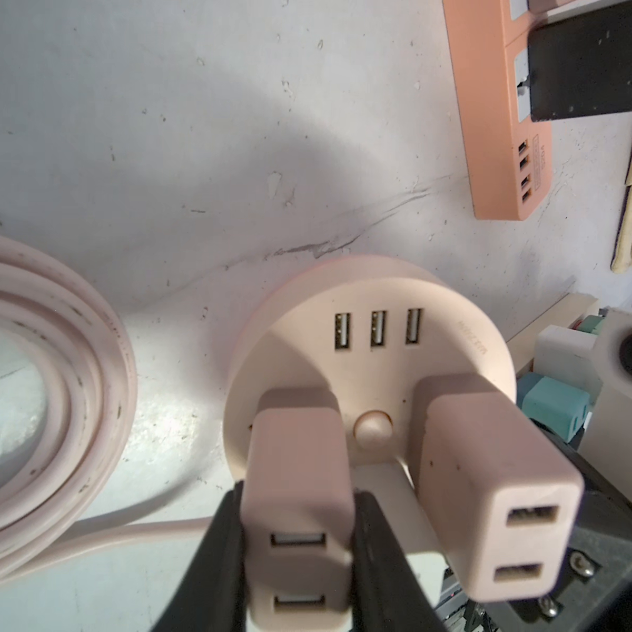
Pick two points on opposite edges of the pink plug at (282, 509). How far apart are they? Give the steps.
True size: about 2.2 cm
Endpoints: (240, 509), (354, 509)
Size in the image = 354 - 240 = 114 px
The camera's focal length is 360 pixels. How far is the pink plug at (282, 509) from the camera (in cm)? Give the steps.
Distance from the camera = focal length * true size / size in the image = 360 * 2.2 / 114 = 6.9 cm
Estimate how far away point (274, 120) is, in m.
0.15
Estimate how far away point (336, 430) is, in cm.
9.2
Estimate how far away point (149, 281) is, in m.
0.14
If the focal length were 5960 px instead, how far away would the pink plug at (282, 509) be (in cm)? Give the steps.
Distance from the camera = focal length * true size / size in the image = 5960 * 2.2 / 114 = 115.0 cm
